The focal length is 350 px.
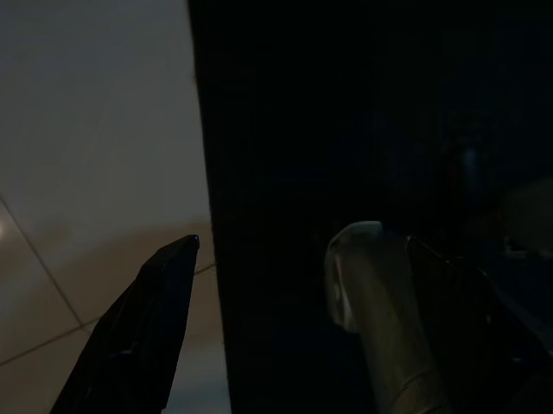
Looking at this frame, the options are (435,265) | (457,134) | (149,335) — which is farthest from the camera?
(457,134)

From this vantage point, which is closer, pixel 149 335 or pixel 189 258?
pixel 149 335

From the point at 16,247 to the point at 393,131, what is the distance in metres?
0.772

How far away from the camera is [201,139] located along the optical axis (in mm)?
657

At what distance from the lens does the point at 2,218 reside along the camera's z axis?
0.714m

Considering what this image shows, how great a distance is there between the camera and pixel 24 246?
2.340ft

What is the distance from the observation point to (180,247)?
0.099 m

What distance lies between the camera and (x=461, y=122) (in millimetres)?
603

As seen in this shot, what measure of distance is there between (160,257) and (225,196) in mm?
571

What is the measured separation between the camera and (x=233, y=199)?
655mm

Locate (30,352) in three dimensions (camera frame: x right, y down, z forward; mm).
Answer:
(-523, 308, 736)

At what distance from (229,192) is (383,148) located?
0.288 metres

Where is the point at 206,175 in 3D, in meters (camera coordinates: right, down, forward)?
(-0.136, -0.057, 0.661)

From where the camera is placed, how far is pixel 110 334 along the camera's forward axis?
6.9 centimetres

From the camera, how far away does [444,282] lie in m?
0.088

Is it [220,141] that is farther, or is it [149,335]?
[220,141]

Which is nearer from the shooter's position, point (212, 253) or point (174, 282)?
point (174, 282)

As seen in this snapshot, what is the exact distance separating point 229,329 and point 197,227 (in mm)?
210

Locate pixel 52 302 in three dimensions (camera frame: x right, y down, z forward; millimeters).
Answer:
(-470, 199, 724)

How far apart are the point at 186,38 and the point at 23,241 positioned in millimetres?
522

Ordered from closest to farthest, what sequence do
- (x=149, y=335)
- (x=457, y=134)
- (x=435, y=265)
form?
(x=149, y=335) → (x=435, y=265) → (x=457, y=134)

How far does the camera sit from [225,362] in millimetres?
701

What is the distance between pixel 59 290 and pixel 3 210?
19.6cm
